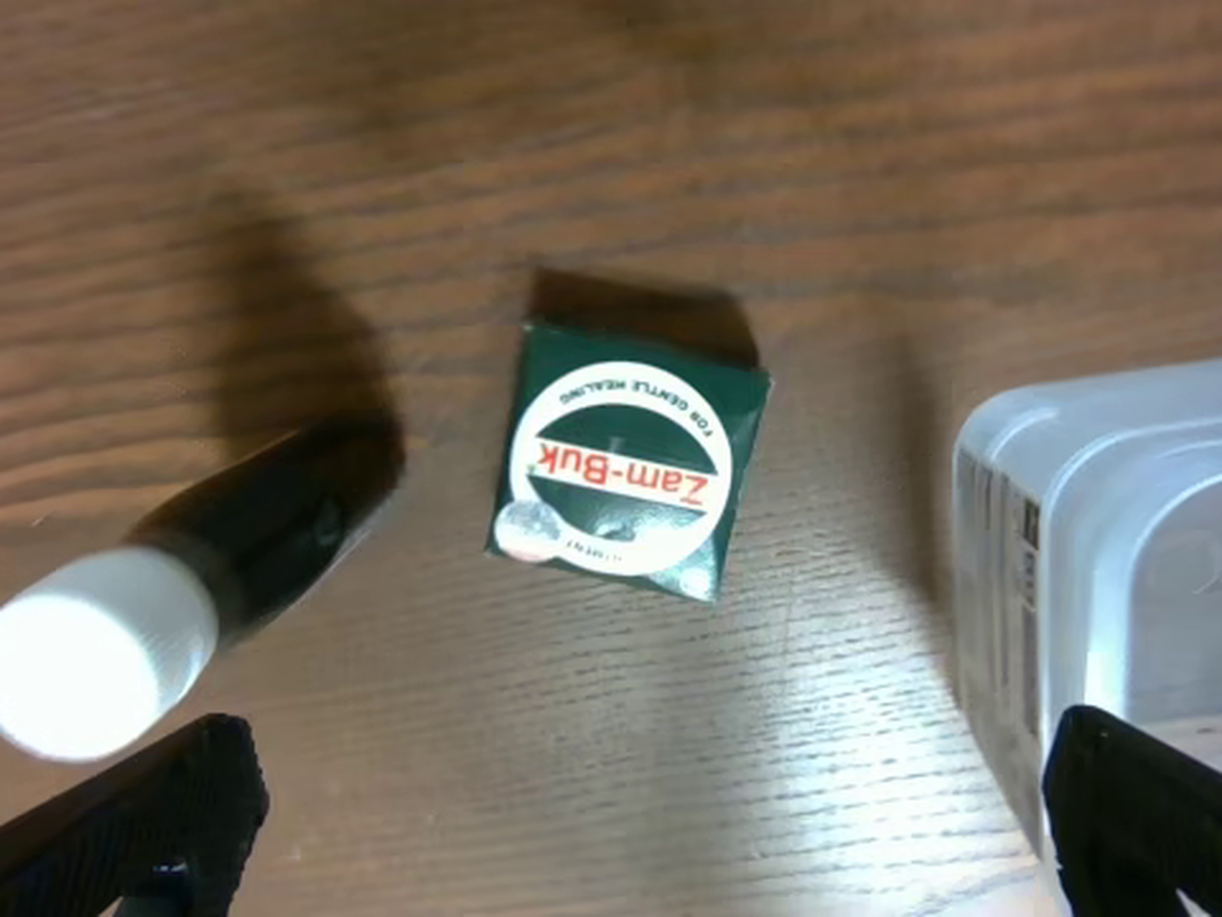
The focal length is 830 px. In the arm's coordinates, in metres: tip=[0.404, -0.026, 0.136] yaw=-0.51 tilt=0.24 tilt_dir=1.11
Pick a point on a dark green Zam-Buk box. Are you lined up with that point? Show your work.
Dark green Zam-Buk box: at (635, 411)
Going straight down, the gripper lands at: (636, 492)
Error right in the picture ≈ -0.001 m
Error up in the picture ≈ 0.021 m
Picture right, in the arm's axes = (cos(yaw), sin(yaw)) = (cos(-0.51), sin(-0.51)) = (0.873, -0.488)
Picture up, in the arm's axes = (-sin(yaw), cos(yaw)) = (0.488, 0.873)
Move = error right * picture right + error up * picture up = -0.001 * (0.873, -0.488) + 0.021 * (0.488, 0.873) = (0.009, 0.019) m
New position = tip + move = (0.404, -0.026) + (0.009, 0.019) = (0.413, -0.007) m
Length of the move = sqrt(0.009^2 + 0.019^2) = 0.021 m
Lined up (within 0.02 m)? 0.021 >= 0.02, so no
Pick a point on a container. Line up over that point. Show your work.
Container: at (1167, 500)
Going straight down, the gripper lands at: (636, 492)
Error right in the picture ≈ 0.089 m
Error up in the picture ≈ 0.020 m
Picture right, in the arm's axes = (cos(yaw), sin(yaw)) = (cos(-0.51), sin(-0.51)) = (0.873, -0.488)
Picture up, in the arm's axes = (-sin(yaw), cos(yaw)) = (0.488, 0.873)
Move = error right * picture right + error up * picture up = 0.089 * (0.873, -0.488) + 0.020 * (0.488, 0.873) = (0.087, -0.026) m
New position = tip + move = (0.404, -0.026) + (0.087, -0.026) = (0.491, -0.052) m
Length of the move = sqrt(0.087^2 + (-0.026)^2) = 0.091 m
Lined up already (within 0.02 m)? 0.091 >= 0.02, so no
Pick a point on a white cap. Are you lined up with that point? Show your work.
White cap: at (92, 653)
Going straight down, the gripper lands at: (636, 492)
Error right in the picture ≈ -0.088 m
Error up in the picture ≈ -0.007 m
Picture right, in the arm's axes = (cos(yaw), sin(yaw)) = (cos(-0.51), sin(-0.51)) = (0.873, -0.488)
Picture up, in the arm's axes = (-sin(yaw), cos(yaw)) = (0.488, 0.873)
Move = error right * picture right + error up * picture up = -0.088 * (0.873, -0.488) + (-0.007) * (0.488, 0.873) = (-0.080, 0.037) m
New position = tip + move = (0.404, -0.026) + (-0.080, 0.037) = (0.324, 0.011) m
Length of the move = sqrt((-0.080)^2 + 0.037^2) = 0.088 m
Lined up (within 0.02 m)? 0.088 >= 0.02, so no
